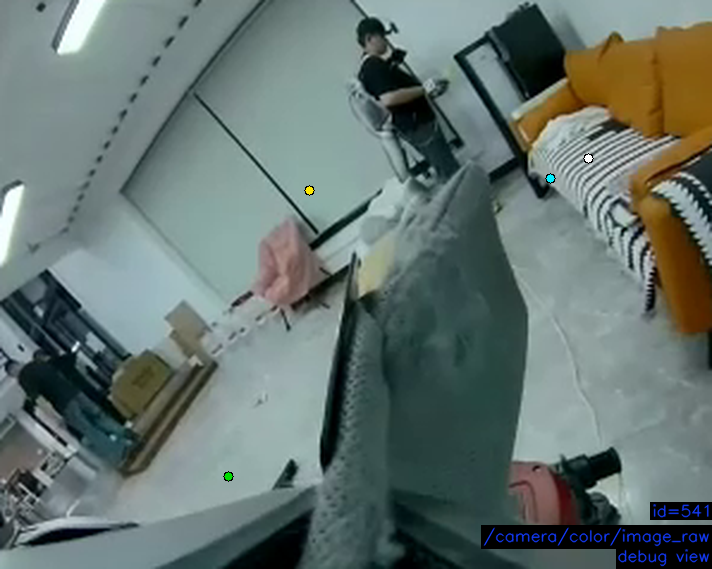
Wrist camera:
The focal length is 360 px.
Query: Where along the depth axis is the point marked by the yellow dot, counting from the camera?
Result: The depth is 3.70 m.
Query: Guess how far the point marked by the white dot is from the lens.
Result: I'd say 1.35 m.
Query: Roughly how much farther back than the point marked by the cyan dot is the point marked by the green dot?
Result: Roughly 0.36 m.
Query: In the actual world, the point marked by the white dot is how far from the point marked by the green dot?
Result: Roughly 2.62 m.
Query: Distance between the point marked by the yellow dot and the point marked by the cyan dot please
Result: Estimated: 2.51 m.
